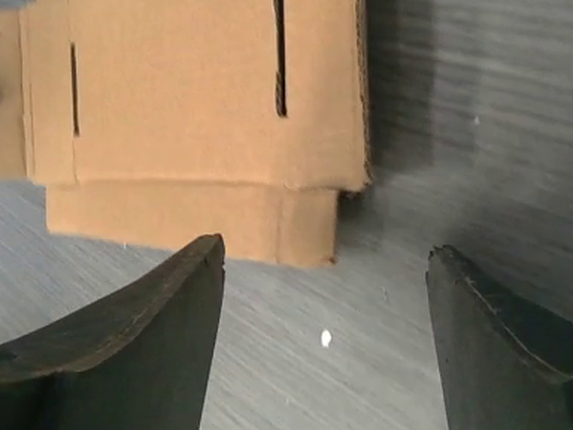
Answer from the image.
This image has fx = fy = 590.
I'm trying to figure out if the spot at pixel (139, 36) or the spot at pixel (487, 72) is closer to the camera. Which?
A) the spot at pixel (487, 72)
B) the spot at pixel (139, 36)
A)
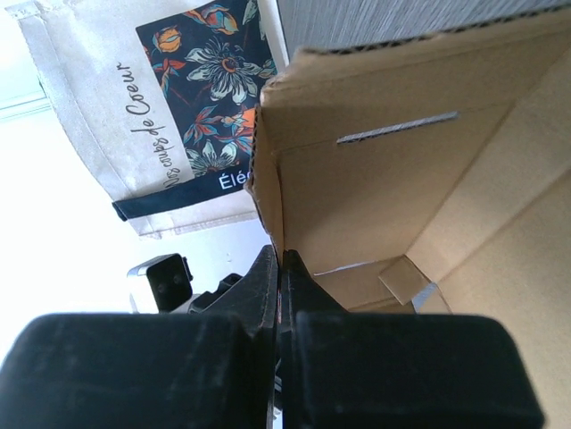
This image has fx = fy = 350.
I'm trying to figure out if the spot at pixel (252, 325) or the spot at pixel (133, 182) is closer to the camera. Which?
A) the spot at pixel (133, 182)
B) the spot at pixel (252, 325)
B)
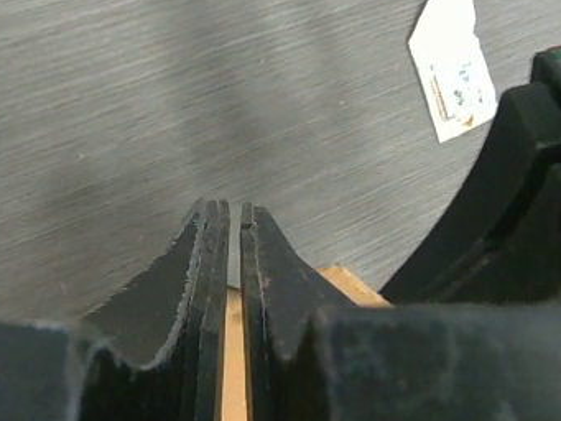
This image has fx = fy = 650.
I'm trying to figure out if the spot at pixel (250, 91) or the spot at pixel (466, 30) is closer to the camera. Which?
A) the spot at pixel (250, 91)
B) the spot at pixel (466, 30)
A)
